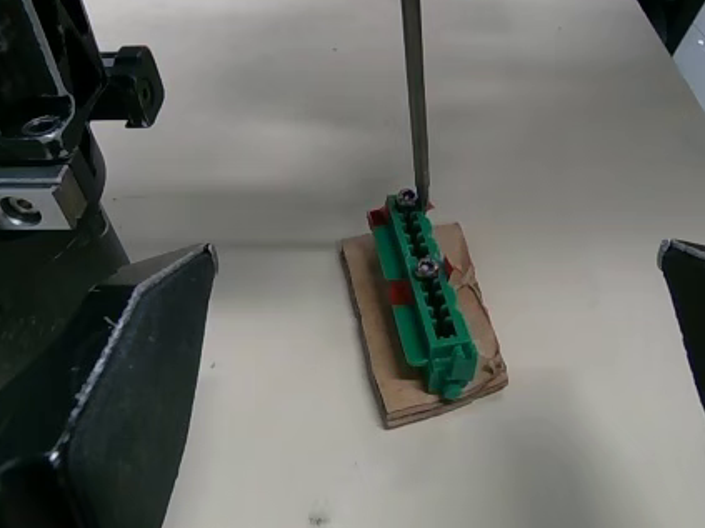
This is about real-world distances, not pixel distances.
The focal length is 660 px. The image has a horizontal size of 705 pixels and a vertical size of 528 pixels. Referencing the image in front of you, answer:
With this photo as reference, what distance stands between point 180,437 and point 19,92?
0.055 m

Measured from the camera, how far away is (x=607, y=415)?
0.428 ft

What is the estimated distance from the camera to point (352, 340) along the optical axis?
0.486 ft

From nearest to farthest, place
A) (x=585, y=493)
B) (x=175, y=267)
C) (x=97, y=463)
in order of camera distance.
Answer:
(x=97, y=463), (x=175, y=267), (x=585, y=493)

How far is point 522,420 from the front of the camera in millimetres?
132

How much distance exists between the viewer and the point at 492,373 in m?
0.135

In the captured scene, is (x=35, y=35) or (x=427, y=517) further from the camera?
(x=427, y=517)

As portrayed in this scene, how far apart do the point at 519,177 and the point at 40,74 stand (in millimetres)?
122

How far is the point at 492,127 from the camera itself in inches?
7.52

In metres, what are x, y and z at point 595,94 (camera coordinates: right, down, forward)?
(0.077, -0.054, 0.200)

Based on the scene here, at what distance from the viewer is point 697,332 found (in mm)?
91

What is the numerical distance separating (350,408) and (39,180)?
0.243 feet

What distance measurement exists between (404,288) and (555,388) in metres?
0.038

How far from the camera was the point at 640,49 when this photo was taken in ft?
0.705

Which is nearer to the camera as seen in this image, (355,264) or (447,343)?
(447,343)

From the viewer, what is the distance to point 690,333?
93 millimetres

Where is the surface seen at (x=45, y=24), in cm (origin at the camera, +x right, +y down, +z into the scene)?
(-4.4, -3.5, 9.3)

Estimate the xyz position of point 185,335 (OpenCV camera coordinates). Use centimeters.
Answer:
(-2.3, 1.0, 9.1)

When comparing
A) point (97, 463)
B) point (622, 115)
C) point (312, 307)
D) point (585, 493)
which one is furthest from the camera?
point (622, 115)

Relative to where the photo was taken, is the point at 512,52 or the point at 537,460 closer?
the point at 537,460

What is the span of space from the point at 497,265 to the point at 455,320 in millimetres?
34

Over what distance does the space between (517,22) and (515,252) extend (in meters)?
0.114

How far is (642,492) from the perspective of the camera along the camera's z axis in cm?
12.0
